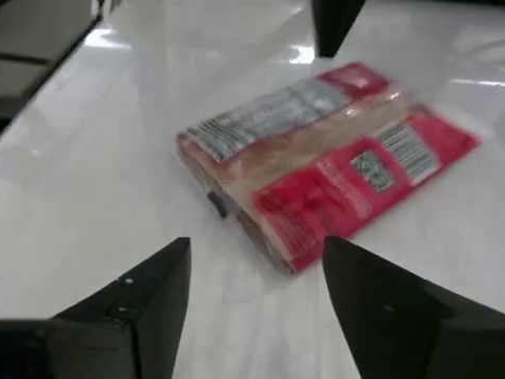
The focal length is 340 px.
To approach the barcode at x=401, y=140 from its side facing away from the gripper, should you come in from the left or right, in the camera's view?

right

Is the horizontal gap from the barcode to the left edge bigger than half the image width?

yes

